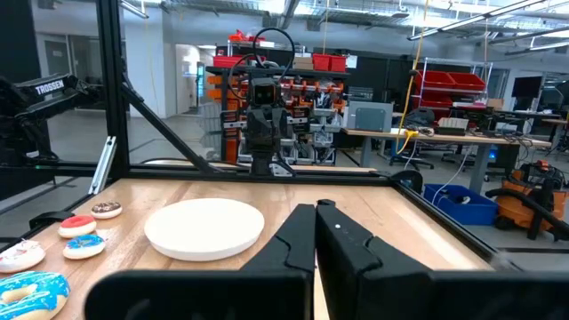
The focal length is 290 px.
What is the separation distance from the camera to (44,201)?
234.5 cm

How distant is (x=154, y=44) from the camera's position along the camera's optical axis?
4494 mm

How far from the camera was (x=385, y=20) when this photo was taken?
14.842 feet

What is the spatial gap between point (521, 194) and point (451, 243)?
7.922 ft

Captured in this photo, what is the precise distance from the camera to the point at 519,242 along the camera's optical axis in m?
2.209

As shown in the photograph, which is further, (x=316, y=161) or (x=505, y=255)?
(x=316, y=161)

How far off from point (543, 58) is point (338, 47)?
323.6 centimetres

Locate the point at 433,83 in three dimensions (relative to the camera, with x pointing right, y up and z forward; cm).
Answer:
(195.8, 103.4, 377.8)

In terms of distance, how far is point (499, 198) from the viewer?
8.081 ft

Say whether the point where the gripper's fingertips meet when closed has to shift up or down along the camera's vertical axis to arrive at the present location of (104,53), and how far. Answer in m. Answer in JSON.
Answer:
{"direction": "up", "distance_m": 0.257}

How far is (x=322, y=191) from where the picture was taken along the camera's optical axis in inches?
27.96

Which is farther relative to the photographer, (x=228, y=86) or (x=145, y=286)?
(x=228, y=86)

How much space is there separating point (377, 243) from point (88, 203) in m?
0.643

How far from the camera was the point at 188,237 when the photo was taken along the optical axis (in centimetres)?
44.8

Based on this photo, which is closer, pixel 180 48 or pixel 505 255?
pixel 505 255

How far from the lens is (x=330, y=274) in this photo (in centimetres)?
7.9

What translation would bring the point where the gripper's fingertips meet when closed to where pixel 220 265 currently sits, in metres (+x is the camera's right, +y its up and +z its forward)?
(-0.100, -0.126, 0.290)

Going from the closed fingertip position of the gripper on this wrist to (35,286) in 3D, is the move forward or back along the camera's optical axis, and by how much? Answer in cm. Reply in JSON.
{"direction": "forward", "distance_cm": 19.3}

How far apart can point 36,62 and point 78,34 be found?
2328mm

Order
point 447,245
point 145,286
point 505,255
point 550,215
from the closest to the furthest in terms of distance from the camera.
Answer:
1. point 145,286
2. point 505,255
3. point 447,245
4. point 550,215

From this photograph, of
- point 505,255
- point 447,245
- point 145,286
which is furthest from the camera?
point 447,245

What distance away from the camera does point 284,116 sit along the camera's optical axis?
58.9cm

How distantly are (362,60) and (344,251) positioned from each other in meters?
4.150

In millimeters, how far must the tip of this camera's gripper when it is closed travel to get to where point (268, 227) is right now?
421

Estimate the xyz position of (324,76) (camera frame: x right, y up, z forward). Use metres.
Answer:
(0.305, 0.646, 2.200)

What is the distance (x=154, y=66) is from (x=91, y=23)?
968 mm

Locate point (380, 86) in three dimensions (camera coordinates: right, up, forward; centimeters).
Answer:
(129.5, 100.9, 387.9)
